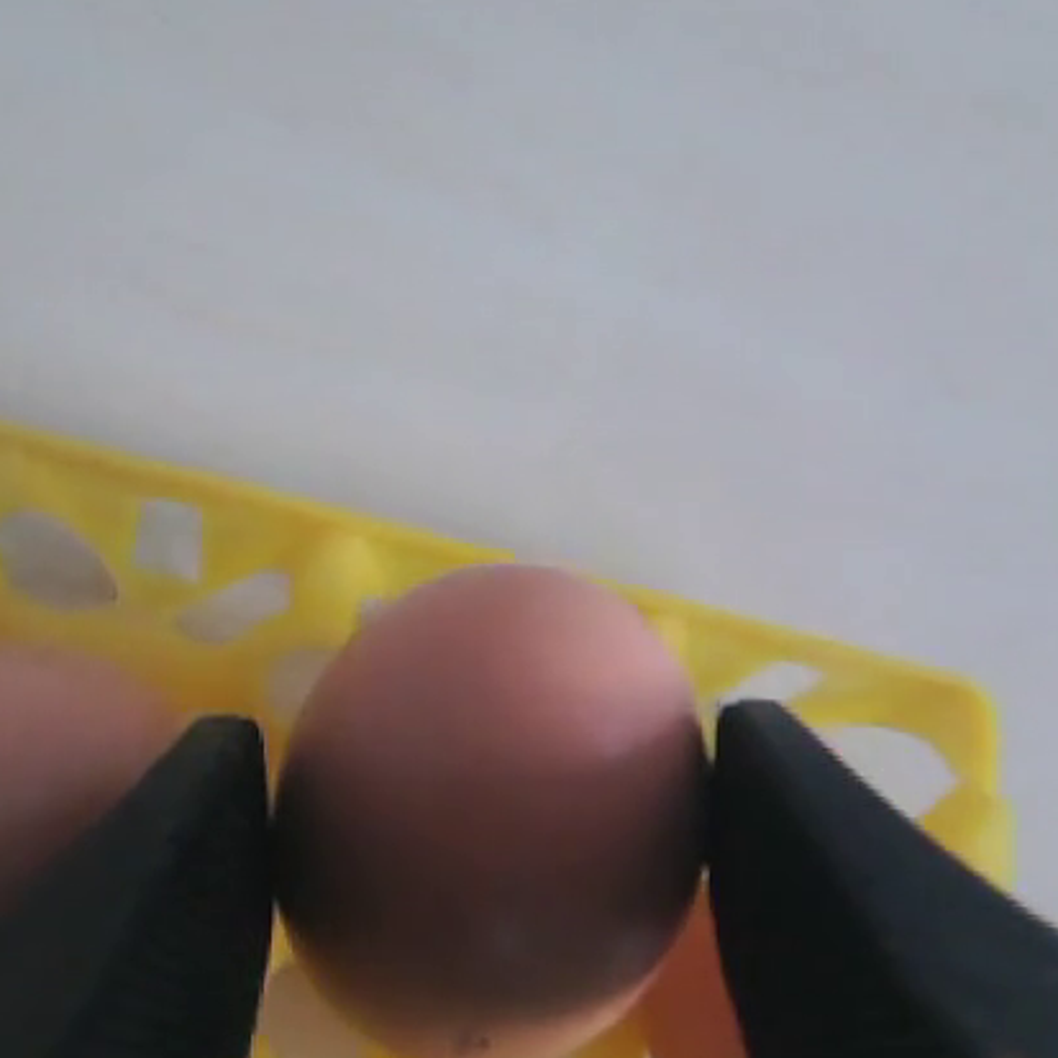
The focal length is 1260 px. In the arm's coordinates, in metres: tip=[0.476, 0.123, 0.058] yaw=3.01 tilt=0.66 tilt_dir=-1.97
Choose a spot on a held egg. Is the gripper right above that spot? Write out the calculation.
Held egg: pixel (488, 785)
Where the gripper would land: (486, 807)
Gap right in the image ≈ -0.003 m
Gap up in the image ≈ 0.002 m
Image right, in the arm's axes = (cos(yaw), sin(yaw)) = (cos(3.01), sin(3.01)) = (-0.991, 0.131)
Image up, in the arm's axes = (-sin(yaw), cos(yaw)) = (-0.131, -0.991)
Move = gap right × image right + gap up × image up = -0.003 × (-0.991, 0.131) + 0.002 × (-0.131, -0.991) = (0.003, -0.002) m
Goal = tip + move = (0.476, 0.123) + (0.003, -0.002) = (0.479, 0.121) m
Length of the move = √(0.003² + (-0.002)²) = 0.004 m
Lined up (within 0.02 m)? 0.004 < 0.02, so yes
